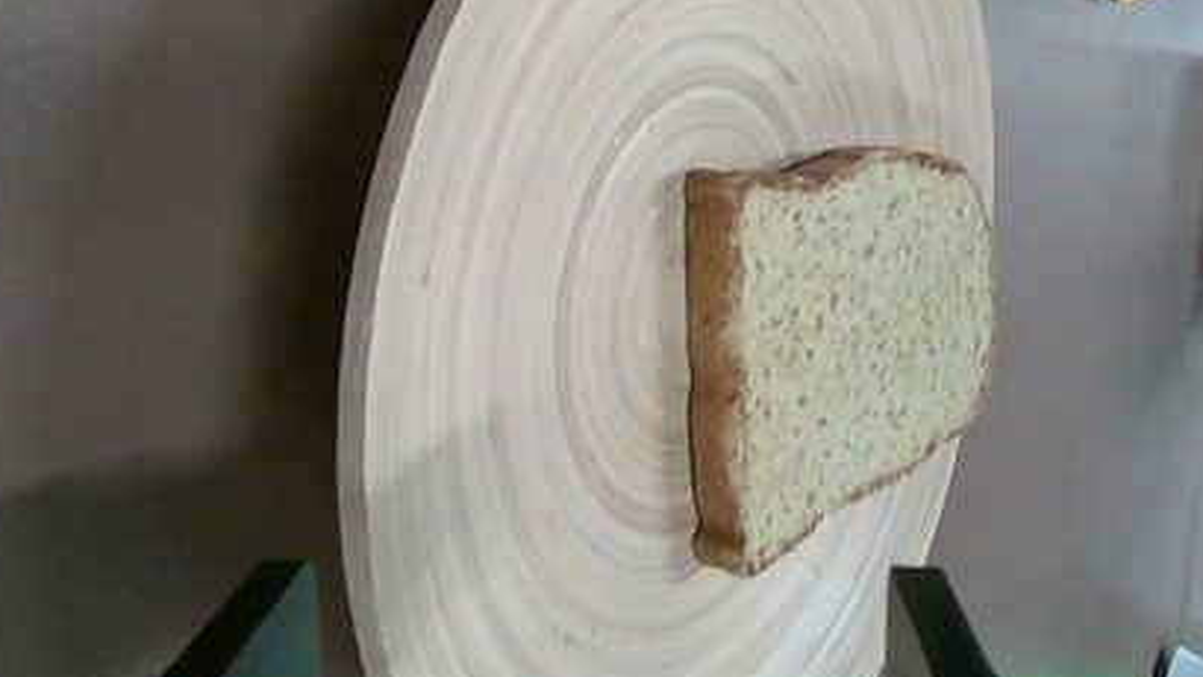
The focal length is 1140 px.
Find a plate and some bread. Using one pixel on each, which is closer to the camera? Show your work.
Plate: at (607, 86), depth ≈ 27.7 cm
Bread: at (854, 339), depth ≈ 36.1 cm
Compare the depths: 27.7 < 36.1
Closer: plate
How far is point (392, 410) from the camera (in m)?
0.200
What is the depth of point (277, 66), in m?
0.219
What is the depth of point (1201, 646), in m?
1.504
